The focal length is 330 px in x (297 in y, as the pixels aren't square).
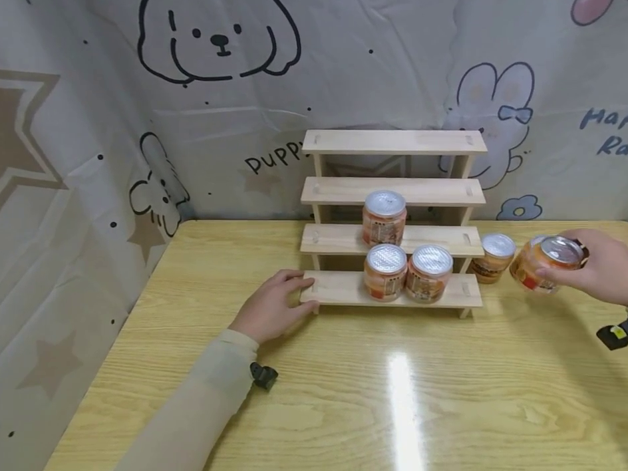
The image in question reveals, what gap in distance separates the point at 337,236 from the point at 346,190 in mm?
87

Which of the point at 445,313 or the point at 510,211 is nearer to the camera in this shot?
the point at 445,313

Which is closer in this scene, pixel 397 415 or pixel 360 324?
pixel 397 415

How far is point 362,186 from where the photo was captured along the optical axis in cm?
55.8

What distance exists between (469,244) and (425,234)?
0.07m

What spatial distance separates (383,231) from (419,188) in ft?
0.41

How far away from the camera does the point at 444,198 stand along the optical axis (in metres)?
0.50

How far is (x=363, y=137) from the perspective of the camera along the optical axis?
1.782 feet

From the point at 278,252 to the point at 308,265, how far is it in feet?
0.26

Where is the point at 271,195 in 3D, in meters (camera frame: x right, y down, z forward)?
(-0.092, -0.097, 0.727)

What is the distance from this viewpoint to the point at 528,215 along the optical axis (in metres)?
0.67

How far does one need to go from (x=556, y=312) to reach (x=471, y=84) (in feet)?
1.47

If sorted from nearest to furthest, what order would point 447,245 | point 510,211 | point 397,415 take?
point 397,415 < point 447,245 < point 510,211

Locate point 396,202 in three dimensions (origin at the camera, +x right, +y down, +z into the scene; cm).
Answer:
(12.0, -5.4, 46.7)

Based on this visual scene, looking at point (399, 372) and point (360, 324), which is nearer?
point (399, 372)

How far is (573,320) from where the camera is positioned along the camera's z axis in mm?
504

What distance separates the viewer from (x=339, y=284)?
21.31 inches

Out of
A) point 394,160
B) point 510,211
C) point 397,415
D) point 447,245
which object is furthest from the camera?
point 510,211

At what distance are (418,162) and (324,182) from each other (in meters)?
0.19

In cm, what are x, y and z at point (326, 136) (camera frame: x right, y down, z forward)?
(2.1, -18.7, 55.7)

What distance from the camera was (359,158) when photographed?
61.0 cm

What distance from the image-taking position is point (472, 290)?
507 mm

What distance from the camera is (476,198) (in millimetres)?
496
